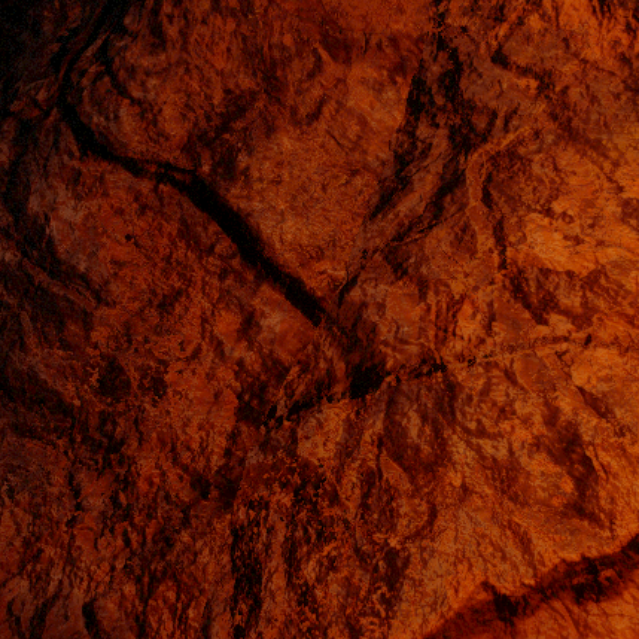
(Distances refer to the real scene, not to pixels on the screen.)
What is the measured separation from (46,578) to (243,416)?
1.74ft

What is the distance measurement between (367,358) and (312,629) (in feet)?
1.69

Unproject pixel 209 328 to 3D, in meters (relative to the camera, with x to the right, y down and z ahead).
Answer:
(-0.26, 0.02, 1.15)

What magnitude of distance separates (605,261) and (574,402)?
1.02 feet

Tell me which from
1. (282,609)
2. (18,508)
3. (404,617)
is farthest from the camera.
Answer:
(18,508)

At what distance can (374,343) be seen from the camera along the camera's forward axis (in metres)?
1.04

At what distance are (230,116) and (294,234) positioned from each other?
400 mm

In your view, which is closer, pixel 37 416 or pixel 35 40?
pixel 37 416

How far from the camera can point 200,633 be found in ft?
2.89

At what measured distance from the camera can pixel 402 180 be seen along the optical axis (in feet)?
4.22

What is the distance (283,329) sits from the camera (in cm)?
113

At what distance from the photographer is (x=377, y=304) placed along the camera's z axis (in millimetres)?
1098

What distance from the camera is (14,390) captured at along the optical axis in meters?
1.22

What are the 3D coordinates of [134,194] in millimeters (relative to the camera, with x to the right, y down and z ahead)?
(-479, -324, 1266)

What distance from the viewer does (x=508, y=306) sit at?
99 centimetres

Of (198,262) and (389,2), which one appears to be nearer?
(198,262)

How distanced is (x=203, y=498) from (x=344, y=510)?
1.03ft

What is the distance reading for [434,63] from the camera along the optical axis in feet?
4.53

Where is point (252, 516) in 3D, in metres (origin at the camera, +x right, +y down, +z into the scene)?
(-0.13, 0.40, 0.95)

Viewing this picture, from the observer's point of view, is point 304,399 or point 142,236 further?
point 142,236

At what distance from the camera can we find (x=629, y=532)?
804 millimetres

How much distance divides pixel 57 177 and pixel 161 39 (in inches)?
19.5

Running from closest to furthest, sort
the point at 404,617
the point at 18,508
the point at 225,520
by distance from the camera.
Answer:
the point at 404,617, the point at 225,520, the point at 18,508
